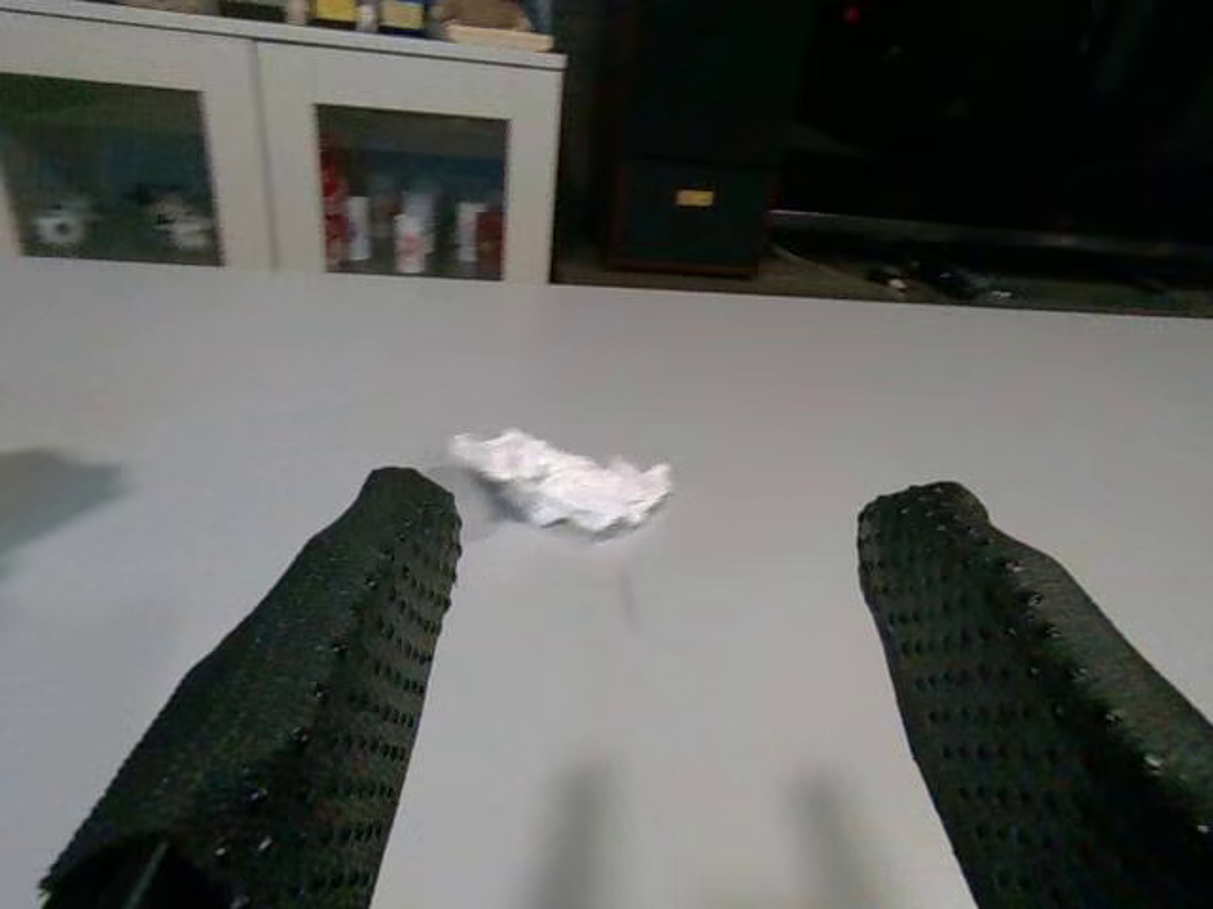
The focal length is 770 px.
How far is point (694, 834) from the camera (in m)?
0.200
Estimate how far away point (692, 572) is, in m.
0.304
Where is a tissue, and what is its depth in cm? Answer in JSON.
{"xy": [563, 480], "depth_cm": 33.0}
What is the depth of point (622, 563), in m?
0.305
